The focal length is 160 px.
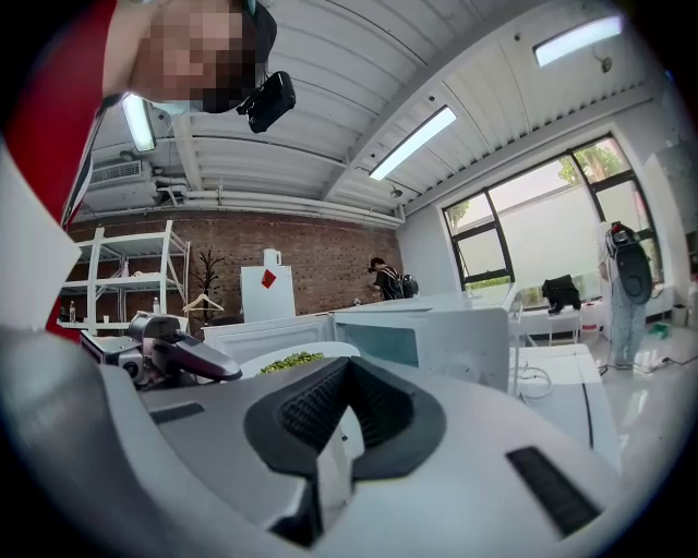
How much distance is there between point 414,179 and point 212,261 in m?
3.321

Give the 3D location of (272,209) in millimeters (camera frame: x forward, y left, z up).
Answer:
(2128, 1077, 936)

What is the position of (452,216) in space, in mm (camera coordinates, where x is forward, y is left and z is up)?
(2764, -2000, 1142)

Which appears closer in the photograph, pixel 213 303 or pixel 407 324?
pixel 407 324

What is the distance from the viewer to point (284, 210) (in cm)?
224.6

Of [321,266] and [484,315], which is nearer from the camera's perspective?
[484,315]

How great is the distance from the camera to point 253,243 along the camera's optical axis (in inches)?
82.87

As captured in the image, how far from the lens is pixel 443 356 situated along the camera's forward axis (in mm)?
174

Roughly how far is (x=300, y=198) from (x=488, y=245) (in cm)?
308.9

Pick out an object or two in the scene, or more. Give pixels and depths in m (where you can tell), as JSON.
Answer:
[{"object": "white microwave", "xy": [435, 338], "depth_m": 0.187}, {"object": "metal shelf", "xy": [115, 273]}, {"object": "white plate", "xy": [332, 351]}, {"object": "red sleeve", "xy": [65, 110]}, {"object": "standing person", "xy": [384, 279]}, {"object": "white cabinet", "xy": [266, 292], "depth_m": 1.537}]

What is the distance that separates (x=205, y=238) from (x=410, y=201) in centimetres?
364.8

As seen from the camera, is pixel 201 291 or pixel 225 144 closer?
pixel 225 144

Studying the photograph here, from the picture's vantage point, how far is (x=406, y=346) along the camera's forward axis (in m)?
0.558

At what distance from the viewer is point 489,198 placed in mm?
2123

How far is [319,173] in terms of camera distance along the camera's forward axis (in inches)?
84.49

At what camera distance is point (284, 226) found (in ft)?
7.834

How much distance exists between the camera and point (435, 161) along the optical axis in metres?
2.041

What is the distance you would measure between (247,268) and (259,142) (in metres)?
1.429
